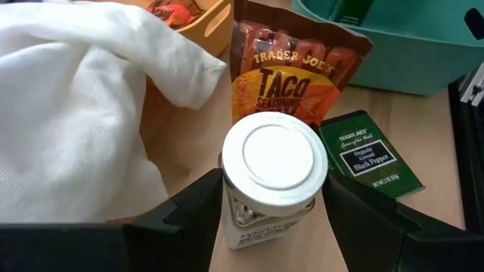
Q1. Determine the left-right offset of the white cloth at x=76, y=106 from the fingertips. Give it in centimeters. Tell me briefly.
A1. Close to 7.8 cm to the left.

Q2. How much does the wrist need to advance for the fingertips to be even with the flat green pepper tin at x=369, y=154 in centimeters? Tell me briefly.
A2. 8.7 cm or so.

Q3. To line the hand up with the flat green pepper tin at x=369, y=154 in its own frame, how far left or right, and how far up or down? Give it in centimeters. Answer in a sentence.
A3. Go 9.2 cm to the right and 2.6 cm down.

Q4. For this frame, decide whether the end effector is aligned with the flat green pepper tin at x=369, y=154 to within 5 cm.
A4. no

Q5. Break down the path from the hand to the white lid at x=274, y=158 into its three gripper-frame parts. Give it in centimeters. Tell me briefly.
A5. 0.2 cm to the right, 1.3 cm up and 0.4 cm back.

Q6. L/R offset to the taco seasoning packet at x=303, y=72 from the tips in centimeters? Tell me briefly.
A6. About 2.7 cm to the right, I think.

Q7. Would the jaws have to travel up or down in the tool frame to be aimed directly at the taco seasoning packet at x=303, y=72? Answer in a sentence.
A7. To aim directly at the taco seasoning packet at x=303, y=72, the end effector must shift, in its own frame, up.

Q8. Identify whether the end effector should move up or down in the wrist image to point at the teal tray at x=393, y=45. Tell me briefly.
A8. Up, in the image.

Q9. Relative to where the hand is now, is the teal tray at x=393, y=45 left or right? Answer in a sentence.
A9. Pretty sure it's right.

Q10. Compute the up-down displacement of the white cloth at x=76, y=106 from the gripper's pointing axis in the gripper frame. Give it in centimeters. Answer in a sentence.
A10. You need 3.4 cm up.

